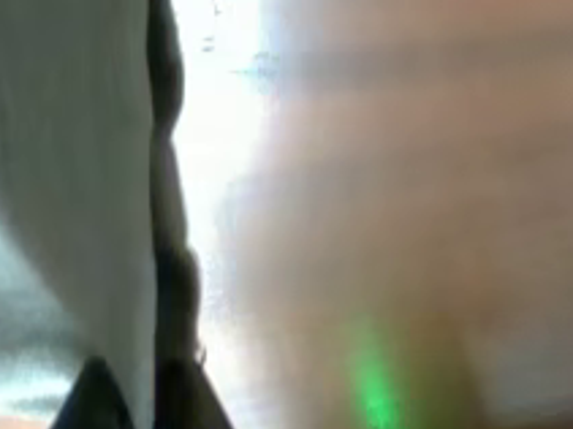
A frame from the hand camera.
Operator: Could you figure out which of the surface at (549, 324) and the surface at (101, 23) is farther away?
Robot: The surface at (549, 324)
Operator: Is the surface at (156, 126) or is the surface at (536, 319) the farther one from the camera?
Robot: The surface at (536, 319)
Operator: Compute the depth of the surface at (498, 42) in camera coordinates.
Robot: 14.6 cm
Operator: The surface at (319, 329) or the surface at (452, 166): which one is farther away from the camera?
Robot: The surface at (319, 329)
Operator: distance from the surface at (498, 42) to the surface at (319, 329)?
Robot: 7.7 cm
